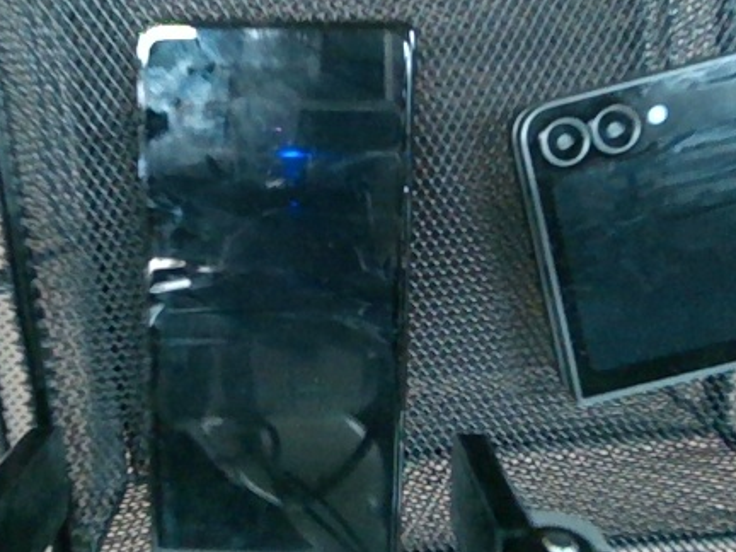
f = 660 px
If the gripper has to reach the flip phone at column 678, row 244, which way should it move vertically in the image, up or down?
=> Up.
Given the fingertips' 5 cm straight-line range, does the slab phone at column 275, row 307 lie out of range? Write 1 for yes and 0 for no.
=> 0
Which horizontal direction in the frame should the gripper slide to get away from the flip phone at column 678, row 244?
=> Left.
